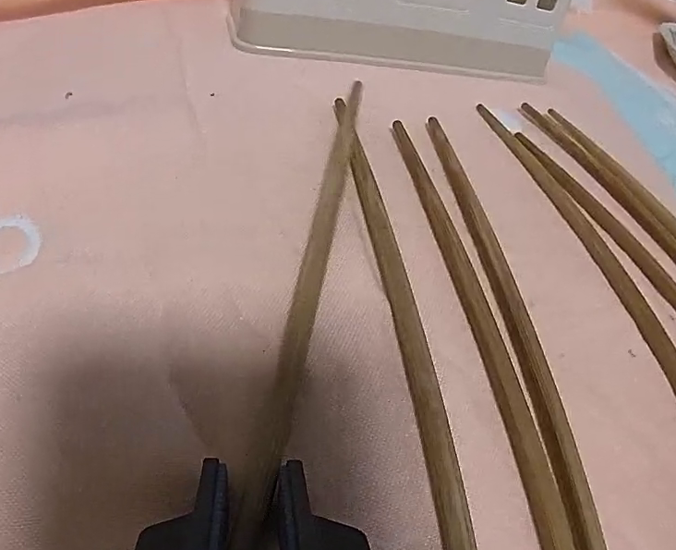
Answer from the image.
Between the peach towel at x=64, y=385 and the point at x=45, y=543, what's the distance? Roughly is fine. 4 centimeters
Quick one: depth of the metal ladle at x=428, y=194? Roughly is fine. no metal ladle visible
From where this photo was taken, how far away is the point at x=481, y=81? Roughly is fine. 30 centimeters
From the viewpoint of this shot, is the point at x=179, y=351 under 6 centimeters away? no
